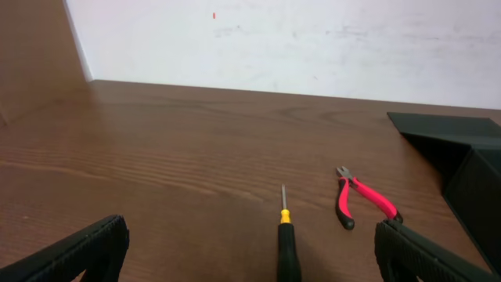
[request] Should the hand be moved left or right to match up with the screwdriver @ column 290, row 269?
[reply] Right.
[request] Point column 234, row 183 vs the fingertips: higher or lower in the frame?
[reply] Higher.
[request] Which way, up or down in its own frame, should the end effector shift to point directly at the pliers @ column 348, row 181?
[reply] Down.
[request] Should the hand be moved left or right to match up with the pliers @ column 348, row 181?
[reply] Right.
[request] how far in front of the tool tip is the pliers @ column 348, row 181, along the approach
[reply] Approx. 22.2 cm.
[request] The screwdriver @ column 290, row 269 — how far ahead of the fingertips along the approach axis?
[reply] Approx. 9.2 cm.
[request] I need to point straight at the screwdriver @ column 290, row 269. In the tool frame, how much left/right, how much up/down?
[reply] 3.6 cm to the right, 14.4 cm down.
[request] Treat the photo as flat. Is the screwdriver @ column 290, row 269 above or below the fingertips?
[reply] Below.
